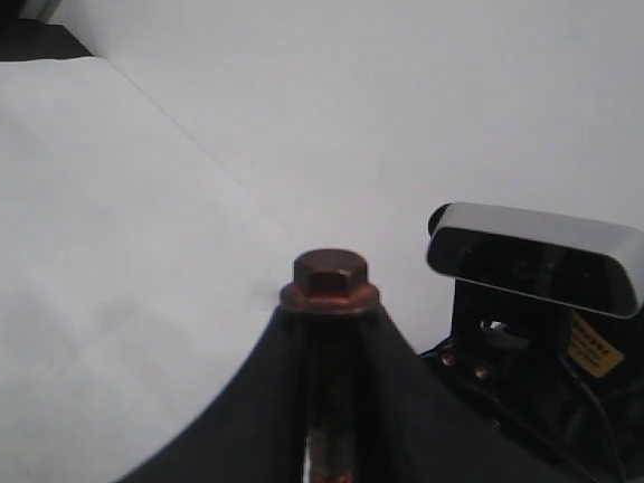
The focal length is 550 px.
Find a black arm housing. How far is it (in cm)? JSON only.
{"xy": [523, 404], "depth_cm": 19.3}
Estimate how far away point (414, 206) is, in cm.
68.3
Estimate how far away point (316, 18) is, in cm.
64.8
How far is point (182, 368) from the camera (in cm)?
46.0
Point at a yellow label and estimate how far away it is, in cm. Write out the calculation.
Position in the image: (589, 352)
Edges: (575, 360), (598, 334)
Span in the image = √((598 - 575)² + (360 - 334)²) = 35 px
True span ≈ 1.3 cm
Distance from the camera = focal length · true span / span in the image = 550 · 1.3 / 35 = 20.4 cm
